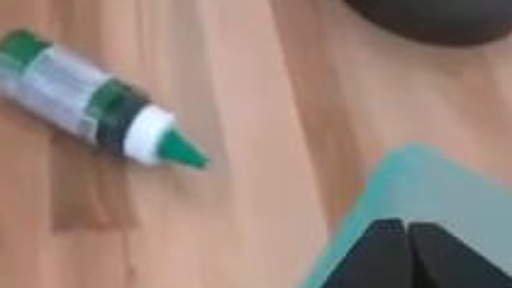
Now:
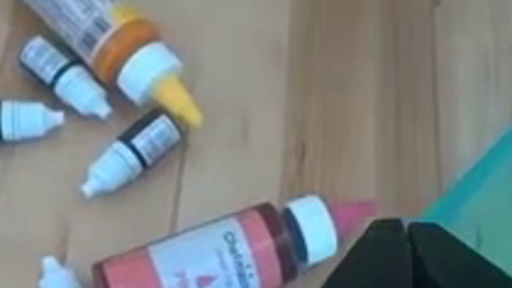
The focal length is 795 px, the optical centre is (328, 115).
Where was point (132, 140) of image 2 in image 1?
out of view
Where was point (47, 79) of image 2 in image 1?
out of view
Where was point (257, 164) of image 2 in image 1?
out of view
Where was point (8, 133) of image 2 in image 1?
out of view
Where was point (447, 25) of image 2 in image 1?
out of view
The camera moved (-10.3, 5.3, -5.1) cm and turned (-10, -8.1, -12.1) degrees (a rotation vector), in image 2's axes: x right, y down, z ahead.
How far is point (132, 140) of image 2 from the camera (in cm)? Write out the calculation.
Same point in image 1: out of view, so can't triangulate
Estimated depth ~ 34.2 cm
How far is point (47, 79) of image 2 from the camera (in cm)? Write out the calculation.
Same point in image 1: out of view, so can't triangulate
Estimated depth ~ 35.3 cm
